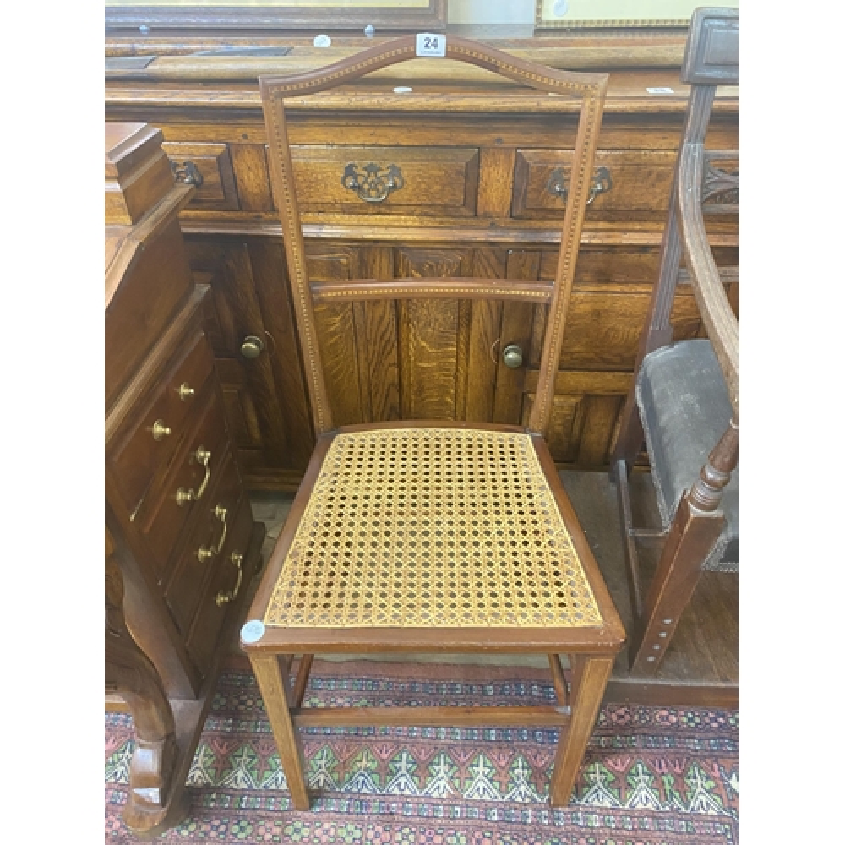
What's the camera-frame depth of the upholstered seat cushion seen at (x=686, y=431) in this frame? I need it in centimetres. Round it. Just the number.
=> 113
